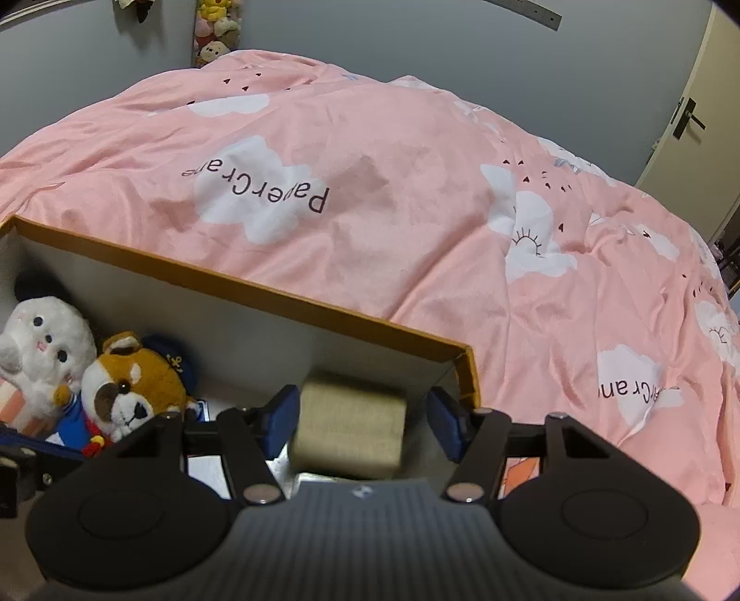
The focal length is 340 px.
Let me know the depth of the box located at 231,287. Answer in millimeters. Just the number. 149
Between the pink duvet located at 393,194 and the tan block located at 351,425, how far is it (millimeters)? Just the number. 223
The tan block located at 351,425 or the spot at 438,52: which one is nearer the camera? tan block located at 351,425
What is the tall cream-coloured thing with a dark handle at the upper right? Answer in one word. Door
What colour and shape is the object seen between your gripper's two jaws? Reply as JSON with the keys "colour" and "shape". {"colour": "tan", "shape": "block"}
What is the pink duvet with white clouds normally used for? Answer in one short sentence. It is used to keep someone warm in bed.
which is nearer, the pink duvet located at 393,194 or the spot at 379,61 pink duvet located at 393,194
